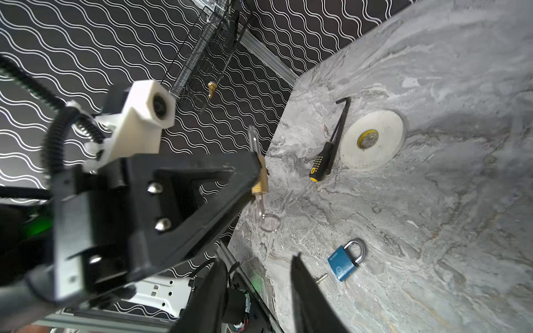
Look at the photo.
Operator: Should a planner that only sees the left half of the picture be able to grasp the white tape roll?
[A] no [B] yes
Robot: [A] no
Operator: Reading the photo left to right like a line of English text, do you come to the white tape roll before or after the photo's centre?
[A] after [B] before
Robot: [A] after
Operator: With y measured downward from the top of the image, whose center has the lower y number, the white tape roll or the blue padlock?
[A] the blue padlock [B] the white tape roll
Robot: [B] the white tape roll
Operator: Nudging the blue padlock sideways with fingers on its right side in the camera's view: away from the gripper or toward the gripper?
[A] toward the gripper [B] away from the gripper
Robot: [A] toward the gripper
